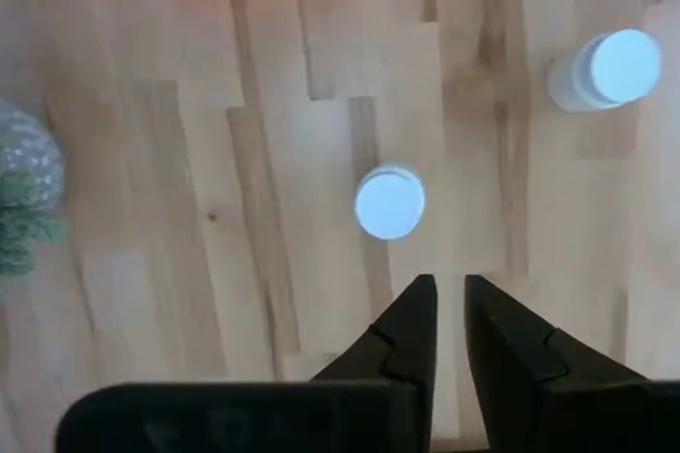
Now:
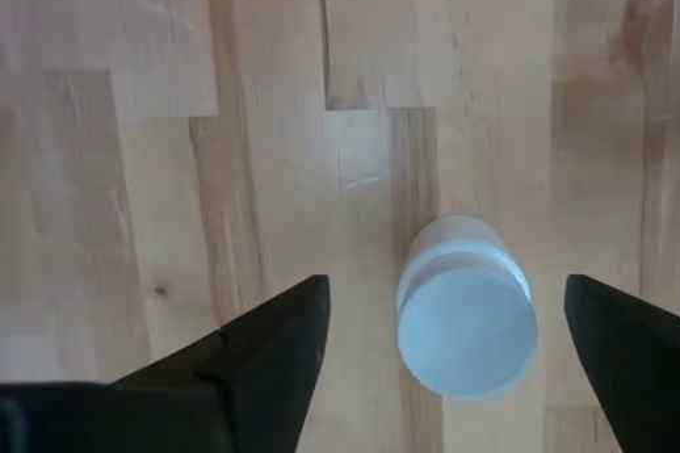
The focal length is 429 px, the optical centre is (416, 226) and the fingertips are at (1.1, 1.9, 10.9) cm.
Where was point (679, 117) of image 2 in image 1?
[514, 97]
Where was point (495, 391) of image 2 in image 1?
[406, 230]
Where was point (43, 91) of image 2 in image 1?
[134, 93]
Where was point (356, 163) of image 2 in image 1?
[329, 131]
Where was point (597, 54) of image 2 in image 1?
[466, 63]
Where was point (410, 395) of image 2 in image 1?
[366, 248]
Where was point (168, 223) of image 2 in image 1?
[215, 174]
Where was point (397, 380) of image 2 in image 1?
[358, 243]
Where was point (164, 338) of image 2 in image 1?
[215, 249]
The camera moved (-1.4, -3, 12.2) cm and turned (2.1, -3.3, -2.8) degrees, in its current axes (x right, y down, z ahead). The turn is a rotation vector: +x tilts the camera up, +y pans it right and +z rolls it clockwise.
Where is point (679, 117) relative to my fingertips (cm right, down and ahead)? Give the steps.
Same point in image 1: (514, 97)
Lens distortion: small
With the camera's turn undone = (514, 97) rotated by (-2.1, 3.3, 2.8) degrees = (545, 118)
Shift in x = 545 - 679 = -134 px
Pixels from centre = 545 - 416 = 129 px
Depth = (focal length · move right - pixels from centre · move ahead) / shift = (429 · (-1.4) - 129 · 12.2) / (-134) = (-600.6 - 1573.8) / (-134) = -2174.4 / (-134) = 16.2 cm
Right of the camera = (x - centre x) · depth / focal length = (679 - 416) · 16.2 / 429 = 9.9 cm
Down from the camera = (y - centre y) · depth / focal length = (117 - 226) · 16.2 / 429 = -4.1 cm
From the fingertips = (right, down, depth) - fingertips = (9.9, -4.1, 16.2) - (1.1, 1.9, 10.9) = (8.8, -6.0, 5.3) cm
Between the fingers? no
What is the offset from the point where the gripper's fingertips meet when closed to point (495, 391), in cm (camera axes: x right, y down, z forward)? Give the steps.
Same point in image 1: (406, 230)
Lens distortion: small
With the camera's turn undone = (406, 230) rotated by (-2.1, 3.3, 2.8) degrees = (430, 246)
Shift in y = 246 - 391 = -145 px
Pixels from centre = 246 - 226 = 20 px
Depth = (focal length · move down - pixels from centre · move ahead) / shift = (429 · (-3) - 20 · 12.2) / (-145) = (-1287 - 244) / (-145) = -1531 / (-145) = 10.6 cm
Right of the camera = (x - centre x) · depth / focal length = (495 - 416) · 10.6 / 429 = 2.0 cm
Down from the camera = (y - centre y) · depth / focal length = (391 - 226) · 10.6 / 429 = 4.1 cm
From the fingertips = (right, down, depth) - fingertips = (2.0, 4.1, 10.6) - (1.1, 1.9, 10.9) = (0.9, 2.2, -0.3) cm
Between the fingers? no
